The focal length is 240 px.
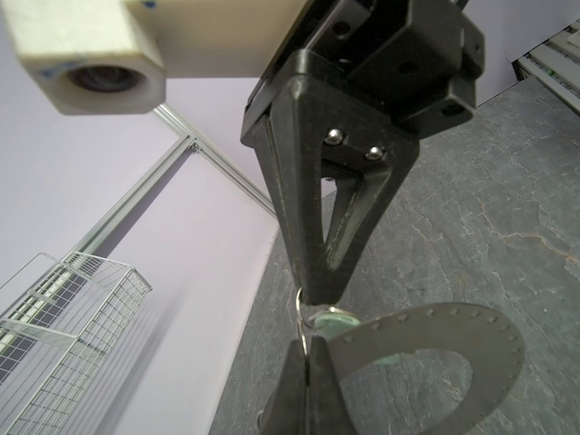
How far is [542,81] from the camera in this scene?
1.285 ft

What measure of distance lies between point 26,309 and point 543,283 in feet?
2.35

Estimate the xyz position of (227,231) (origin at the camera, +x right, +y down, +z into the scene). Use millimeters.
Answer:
(-188, 39, 758)

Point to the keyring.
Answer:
(485,335)

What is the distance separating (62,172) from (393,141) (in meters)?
0.67

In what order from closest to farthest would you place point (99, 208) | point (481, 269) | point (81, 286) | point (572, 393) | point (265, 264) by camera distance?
point (572, 393), point (481, 269), point (81, 286), point (99, 208), point (265, 264)

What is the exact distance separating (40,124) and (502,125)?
891 millimetres

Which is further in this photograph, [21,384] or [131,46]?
[21,384]

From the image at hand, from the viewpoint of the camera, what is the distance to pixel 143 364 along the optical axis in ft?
1.70

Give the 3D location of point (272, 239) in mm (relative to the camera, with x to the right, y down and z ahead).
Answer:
(-59, 71, 871)

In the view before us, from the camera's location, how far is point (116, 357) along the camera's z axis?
495mm

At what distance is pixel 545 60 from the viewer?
413 millimetres

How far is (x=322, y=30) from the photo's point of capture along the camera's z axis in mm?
81

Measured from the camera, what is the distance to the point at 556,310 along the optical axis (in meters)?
0.23

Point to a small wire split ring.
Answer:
(299, 320)

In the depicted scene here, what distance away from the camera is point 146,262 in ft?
1.93

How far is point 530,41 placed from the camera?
1.463ft

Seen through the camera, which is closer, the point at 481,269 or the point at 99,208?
the point at 481,269

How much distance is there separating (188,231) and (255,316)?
0.28 meters
